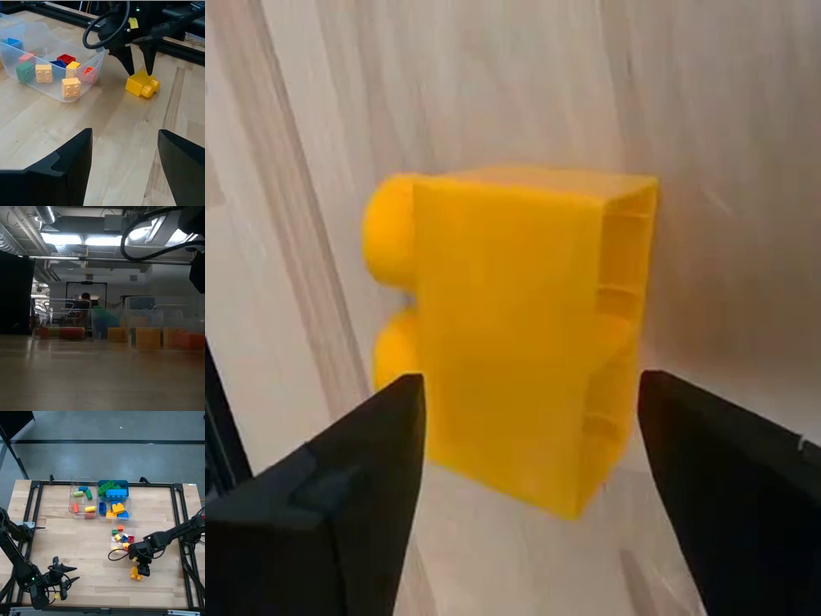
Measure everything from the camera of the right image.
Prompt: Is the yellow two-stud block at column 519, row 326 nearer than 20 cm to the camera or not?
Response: Yes

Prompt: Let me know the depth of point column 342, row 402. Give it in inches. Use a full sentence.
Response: The distance from the camera to point column 342, row 402 is 7.4 in.

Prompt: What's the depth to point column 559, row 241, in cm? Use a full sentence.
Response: From where the picture was taken, point column 559, row 241 is about 9.3 cm away.

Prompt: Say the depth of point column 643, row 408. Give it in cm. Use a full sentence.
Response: In this image, the depth of point column 643, row 408 is roughly 10.9 cm.

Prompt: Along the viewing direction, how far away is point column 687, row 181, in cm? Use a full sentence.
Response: From the viewpoint of this photo, point column 687, row 181 is 11.1 cm away.

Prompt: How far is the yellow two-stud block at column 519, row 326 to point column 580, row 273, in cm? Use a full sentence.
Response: The distance separating the yellow two-stud block at column 519, row 326 and point column 580, row 273 is roughly 1.6 cm.

